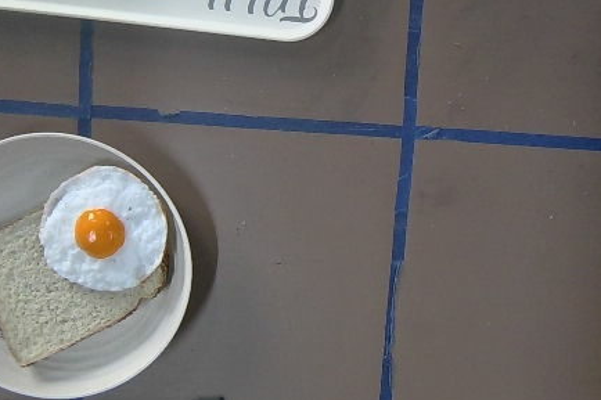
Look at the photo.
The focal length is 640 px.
The fried egg seen at (105, 227) lands on which side, left or right, if the image is flipped top-to-bottom?
Answer: Left.
Is the bread seen at (43, 313)'s pixel x-coordinate greater than half the image width?
Answer: No.
Scrolling through this picture from its upper end, which of the bread seen at (43, 313) or the fried egg seen at (105, 227) do you come across first?
Answer: The fried egg.
